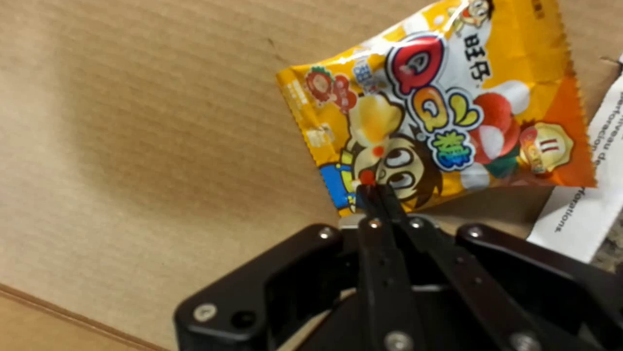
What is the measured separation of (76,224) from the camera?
8.13 inches

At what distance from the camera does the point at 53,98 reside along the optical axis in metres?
0.19

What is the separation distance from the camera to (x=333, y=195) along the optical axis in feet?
0.59

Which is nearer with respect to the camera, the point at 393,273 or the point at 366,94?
the point at 393,273

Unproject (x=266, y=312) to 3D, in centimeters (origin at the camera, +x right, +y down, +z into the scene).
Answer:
(-1.2, 3.4, 8.8)

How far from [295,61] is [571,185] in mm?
137

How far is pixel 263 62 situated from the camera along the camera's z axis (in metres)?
0.17

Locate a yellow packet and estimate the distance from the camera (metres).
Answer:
[438, 107], 0.151 metres

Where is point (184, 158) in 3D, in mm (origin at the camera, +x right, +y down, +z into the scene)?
(-69, -9, 190)

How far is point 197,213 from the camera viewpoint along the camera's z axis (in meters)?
0.20

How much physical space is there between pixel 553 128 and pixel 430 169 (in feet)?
0.17

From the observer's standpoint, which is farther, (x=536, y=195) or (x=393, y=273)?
(x=536, y=195)

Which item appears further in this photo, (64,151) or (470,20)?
(64,151)

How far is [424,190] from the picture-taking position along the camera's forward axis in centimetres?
16.5

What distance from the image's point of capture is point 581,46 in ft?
0.52

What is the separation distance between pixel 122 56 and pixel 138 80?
0.54 inches

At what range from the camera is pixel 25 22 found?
18.5cm

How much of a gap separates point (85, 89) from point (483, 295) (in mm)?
205
